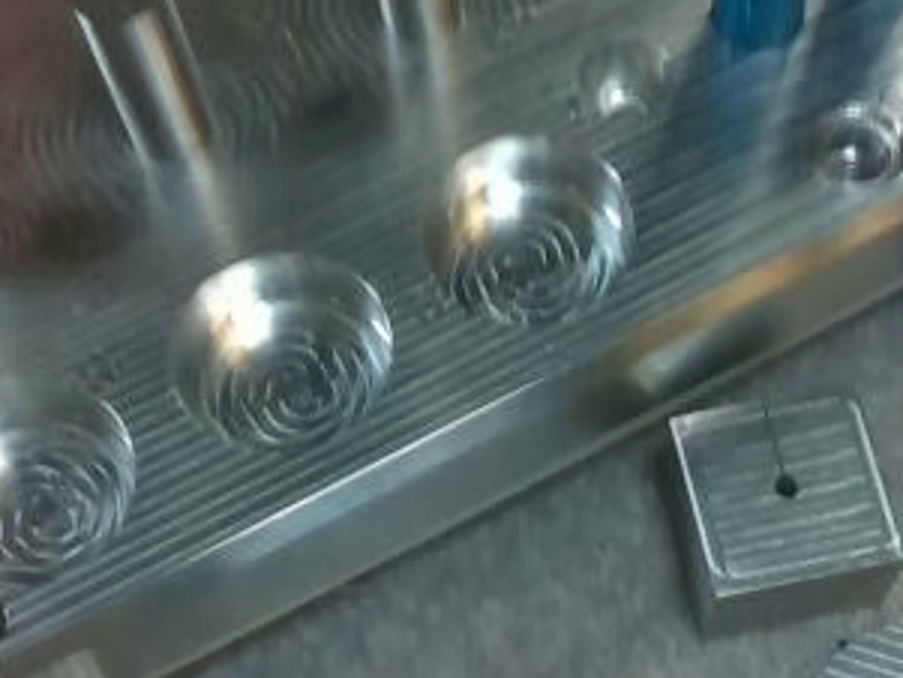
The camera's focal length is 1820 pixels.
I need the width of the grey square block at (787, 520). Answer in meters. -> 0.04 m
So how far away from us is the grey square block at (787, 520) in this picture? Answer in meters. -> 0.36 m
